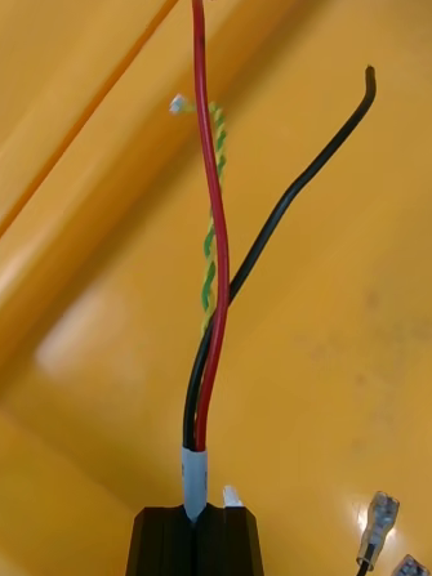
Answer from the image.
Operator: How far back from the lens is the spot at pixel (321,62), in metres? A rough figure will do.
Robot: About 0.21 m.
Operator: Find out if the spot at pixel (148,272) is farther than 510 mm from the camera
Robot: No.
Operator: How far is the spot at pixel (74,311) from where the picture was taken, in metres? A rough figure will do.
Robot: About 0.24 m.
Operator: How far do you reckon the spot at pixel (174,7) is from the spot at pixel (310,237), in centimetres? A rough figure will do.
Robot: About 11 cm.
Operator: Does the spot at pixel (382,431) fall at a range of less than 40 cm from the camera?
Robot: Yes.
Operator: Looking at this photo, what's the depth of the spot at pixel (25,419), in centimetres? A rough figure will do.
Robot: About 26 cm.
